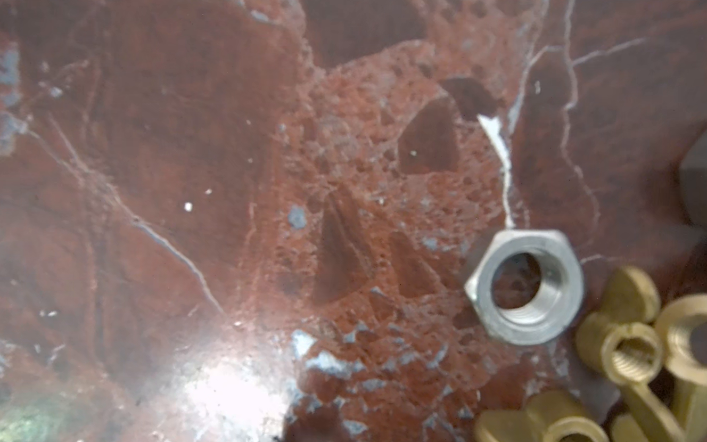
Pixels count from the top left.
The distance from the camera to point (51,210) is 10 centimeters.
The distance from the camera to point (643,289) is 6 centimeters.
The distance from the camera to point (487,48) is 8 centimeters.
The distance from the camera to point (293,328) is 9 centimeters.
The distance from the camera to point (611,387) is 8 centimeters.
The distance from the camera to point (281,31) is 9 centimeters.
